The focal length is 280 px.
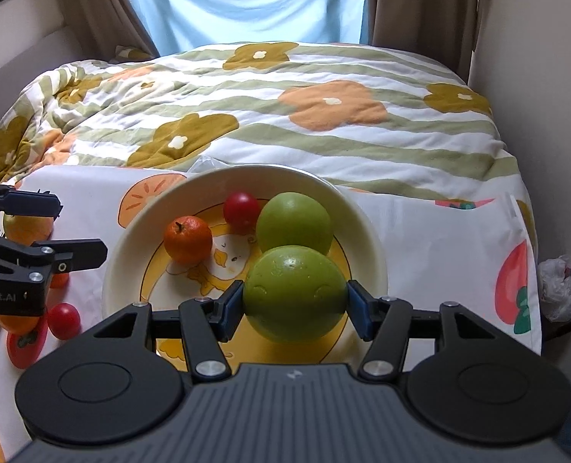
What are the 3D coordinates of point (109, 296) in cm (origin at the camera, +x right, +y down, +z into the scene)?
(-12.8, 4.8, 17.5)

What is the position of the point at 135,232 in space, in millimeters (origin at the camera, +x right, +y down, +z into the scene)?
(-124, 2, 212)

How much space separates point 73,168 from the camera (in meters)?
0.34

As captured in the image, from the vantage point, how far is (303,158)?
57.3cm

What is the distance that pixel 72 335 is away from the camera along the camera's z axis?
0.18 m

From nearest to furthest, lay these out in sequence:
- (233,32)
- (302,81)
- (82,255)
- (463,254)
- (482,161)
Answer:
(82,255), (463,254), (482,161), (302,81), (233,32)

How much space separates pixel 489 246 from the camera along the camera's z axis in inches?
7.80

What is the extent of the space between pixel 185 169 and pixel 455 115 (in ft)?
2.23

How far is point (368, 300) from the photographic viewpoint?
10.5 cm

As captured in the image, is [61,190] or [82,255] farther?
[61,190]

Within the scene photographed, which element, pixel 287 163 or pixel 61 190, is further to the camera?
pixel 287 163

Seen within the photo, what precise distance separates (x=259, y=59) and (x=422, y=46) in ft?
2.45

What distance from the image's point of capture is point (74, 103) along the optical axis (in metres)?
0.86

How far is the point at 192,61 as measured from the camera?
39.22 inches

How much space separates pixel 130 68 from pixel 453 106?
1.33 meters

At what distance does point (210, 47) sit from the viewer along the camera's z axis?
3.443 feet

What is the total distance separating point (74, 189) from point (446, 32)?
141.9cm

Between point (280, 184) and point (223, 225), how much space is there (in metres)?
0.06

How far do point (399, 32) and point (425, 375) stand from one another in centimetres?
136.7

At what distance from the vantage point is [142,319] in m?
0.08

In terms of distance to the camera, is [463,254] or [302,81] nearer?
[463,254]

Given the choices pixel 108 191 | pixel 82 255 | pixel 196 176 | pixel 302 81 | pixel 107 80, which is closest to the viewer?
pixel 82 255

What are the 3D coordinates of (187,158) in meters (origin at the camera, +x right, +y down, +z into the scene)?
(-0.221, -0.163, 0.601)
